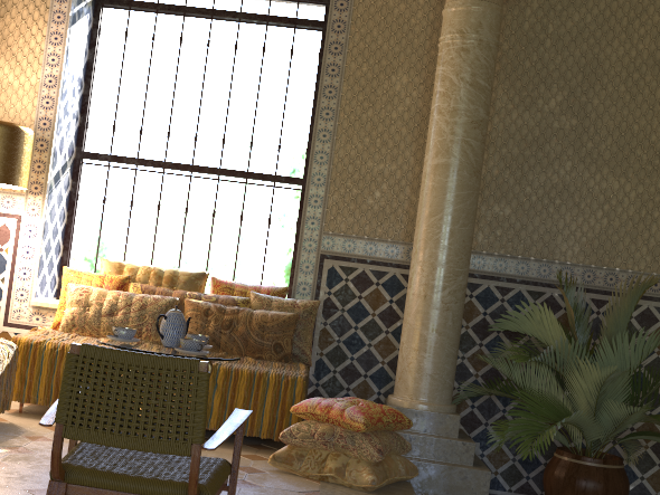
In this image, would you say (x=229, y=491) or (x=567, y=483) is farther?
(x=567, y=483)

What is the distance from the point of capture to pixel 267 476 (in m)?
8.00

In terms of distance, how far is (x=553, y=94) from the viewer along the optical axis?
10.7 meters

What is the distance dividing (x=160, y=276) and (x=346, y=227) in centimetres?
204

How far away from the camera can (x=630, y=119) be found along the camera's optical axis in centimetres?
1068

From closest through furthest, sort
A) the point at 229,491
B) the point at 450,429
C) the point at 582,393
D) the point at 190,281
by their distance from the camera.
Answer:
the point at 229,491 < the point at 582,393 < the point at 450,429 < the point at 190,281

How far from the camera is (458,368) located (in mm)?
10573

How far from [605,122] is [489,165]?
1.28m

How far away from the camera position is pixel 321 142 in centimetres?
1067

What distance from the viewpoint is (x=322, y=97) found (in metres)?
10.7

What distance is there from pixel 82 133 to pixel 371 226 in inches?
146

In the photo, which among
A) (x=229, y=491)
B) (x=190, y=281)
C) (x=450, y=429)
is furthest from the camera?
(x=190, y=281)

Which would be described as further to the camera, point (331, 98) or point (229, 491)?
point (331, 98)

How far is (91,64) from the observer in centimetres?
1166

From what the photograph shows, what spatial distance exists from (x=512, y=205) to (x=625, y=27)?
86.3 inches

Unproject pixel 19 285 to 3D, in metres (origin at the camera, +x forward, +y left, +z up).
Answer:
(10.60, 3.40, -0.41)

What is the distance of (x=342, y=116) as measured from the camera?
10.7 m

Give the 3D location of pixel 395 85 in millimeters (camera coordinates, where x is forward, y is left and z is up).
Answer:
(10699, -688, 1724)

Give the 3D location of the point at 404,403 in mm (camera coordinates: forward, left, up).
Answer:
(9644, -715, -1518)

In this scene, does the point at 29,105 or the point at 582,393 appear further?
the point at 29,105

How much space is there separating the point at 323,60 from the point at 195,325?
10.5 feet

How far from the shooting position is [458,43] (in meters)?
9.81

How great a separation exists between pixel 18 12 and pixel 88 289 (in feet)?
10.7
